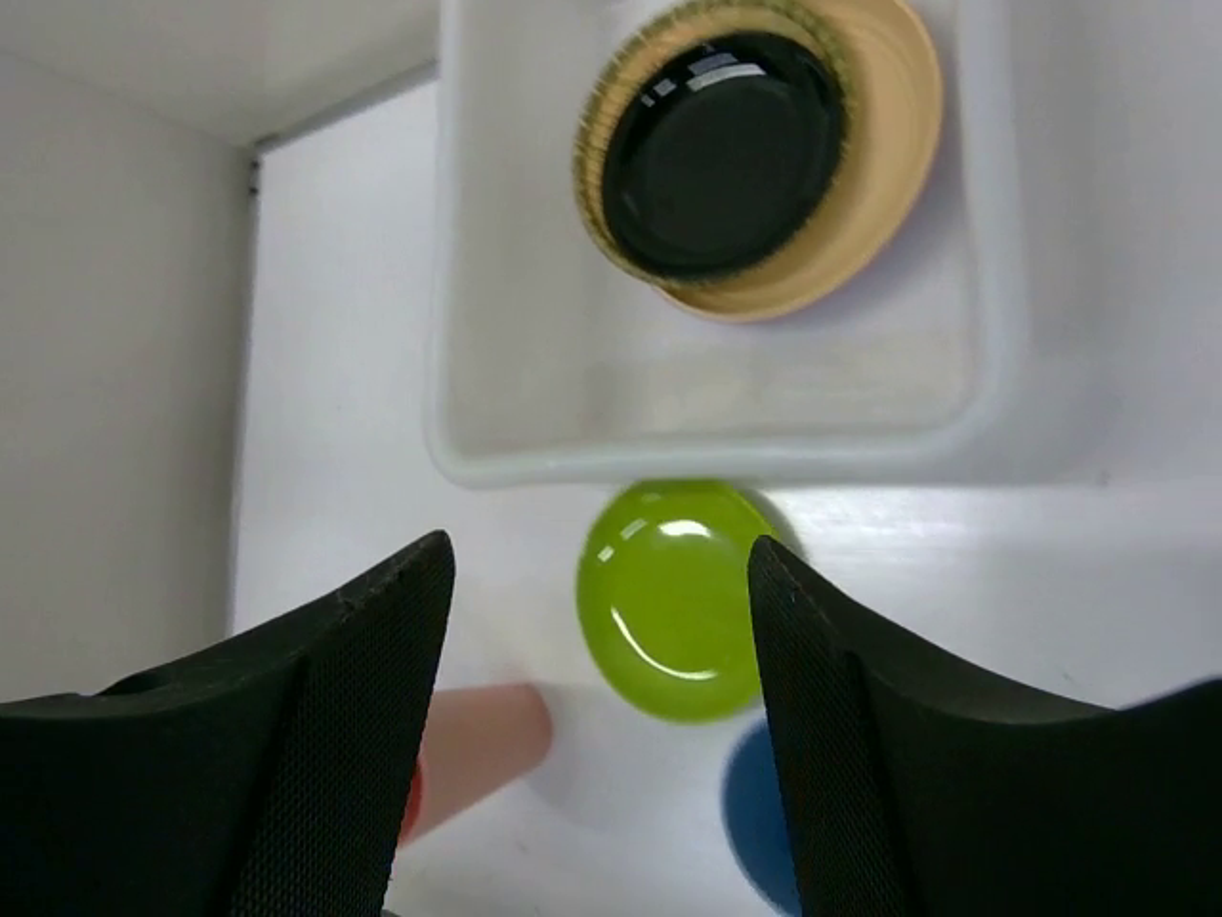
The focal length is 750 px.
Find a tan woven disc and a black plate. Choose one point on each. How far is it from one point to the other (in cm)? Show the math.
Tan woven disc: at (596, 169), depth ≈ 48.1 cm
Black plate: at (722, 149), depth ≈ 44.0 cm
Gap in the image plane ≈ 7.6 cm
Depth gap = 48.1 - 44.0 = 4.1 cm
Straight-line distance = √(gap in the image plane² + depth gap²) = √(7.6² + 4.1²) = 8.6 cm
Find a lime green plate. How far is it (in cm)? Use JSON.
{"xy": [673, 597], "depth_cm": 47.0}
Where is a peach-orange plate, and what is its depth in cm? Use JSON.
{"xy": [883, 172], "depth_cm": 39.7}
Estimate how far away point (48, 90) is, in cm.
68.7
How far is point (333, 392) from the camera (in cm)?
68.7
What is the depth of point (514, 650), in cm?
54.4
